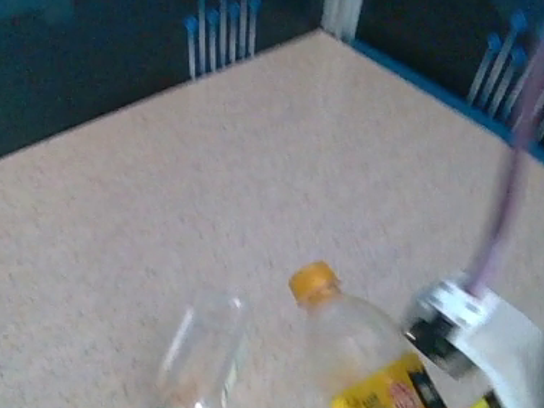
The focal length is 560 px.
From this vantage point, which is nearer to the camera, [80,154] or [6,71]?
[6,71]

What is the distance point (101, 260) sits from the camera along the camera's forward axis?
57.6cm

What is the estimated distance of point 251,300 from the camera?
1.828 feet

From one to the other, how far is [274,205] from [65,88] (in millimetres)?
298

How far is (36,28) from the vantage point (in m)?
0.619

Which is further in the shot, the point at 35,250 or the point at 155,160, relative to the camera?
the point at 155,160

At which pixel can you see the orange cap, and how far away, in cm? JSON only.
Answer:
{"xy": [313, 283], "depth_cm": 36.5}

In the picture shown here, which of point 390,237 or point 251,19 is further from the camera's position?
point 251,19

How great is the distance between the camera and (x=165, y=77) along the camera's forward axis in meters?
0.786

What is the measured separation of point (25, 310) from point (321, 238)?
0.317 meters

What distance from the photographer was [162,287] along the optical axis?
0.559 metres

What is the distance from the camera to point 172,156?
0.701 meters

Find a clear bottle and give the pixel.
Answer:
(196,375)

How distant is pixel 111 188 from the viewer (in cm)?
65.3

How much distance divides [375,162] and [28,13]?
0.441 metres

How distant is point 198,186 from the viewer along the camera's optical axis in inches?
26.25

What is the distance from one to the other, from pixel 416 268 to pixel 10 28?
50.7cm

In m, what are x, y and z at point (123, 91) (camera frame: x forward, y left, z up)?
(0.751, 0.200, 0.150)

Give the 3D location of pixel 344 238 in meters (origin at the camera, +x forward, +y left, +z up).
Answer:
(0.628, -0.078, -0.039)
